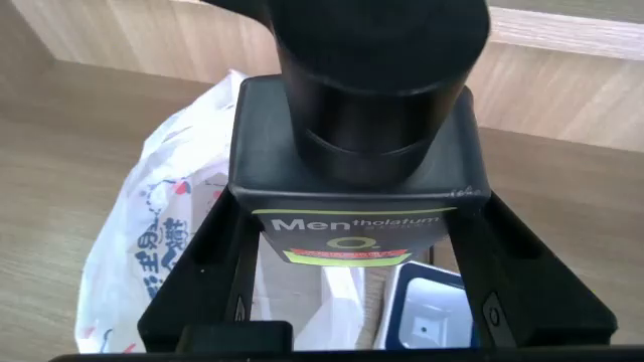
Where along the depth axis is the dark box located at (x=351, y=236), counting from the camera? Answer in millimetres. 105
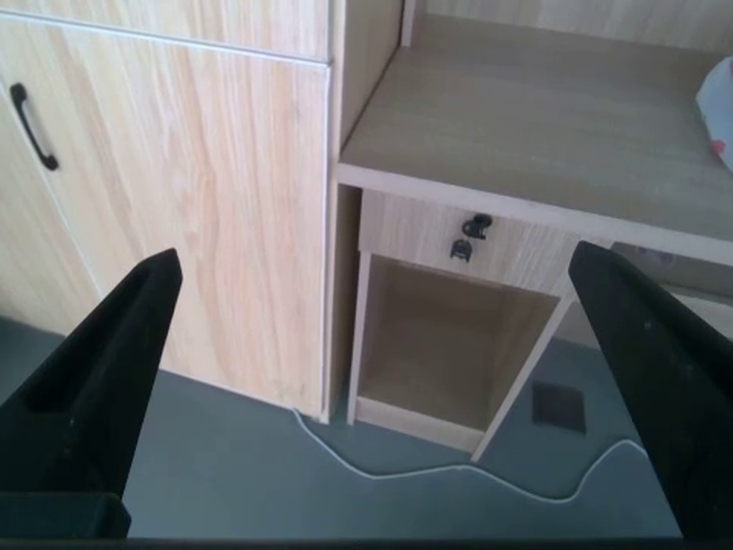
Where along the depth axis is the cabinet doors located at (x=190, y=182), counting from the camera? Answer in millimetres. 635
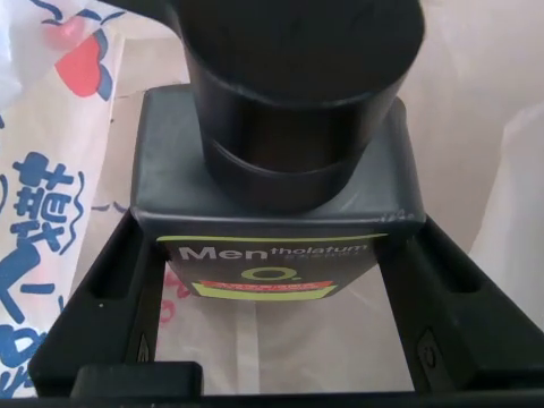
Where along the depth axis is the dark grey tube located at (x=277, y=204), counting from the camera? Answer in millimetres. 73
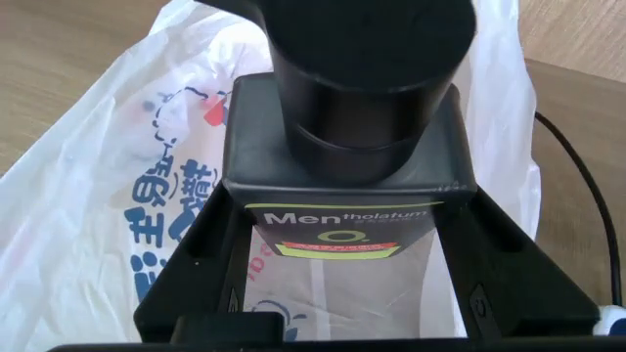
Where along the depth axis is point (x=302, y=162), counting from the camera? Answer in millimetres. 76
